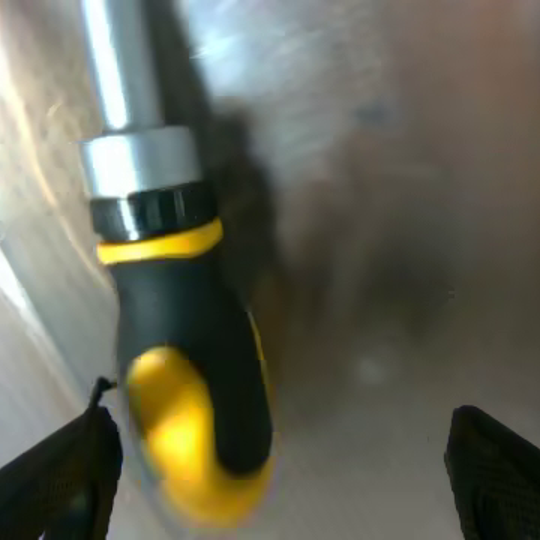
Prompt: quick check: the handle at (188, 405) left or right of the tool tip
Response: left

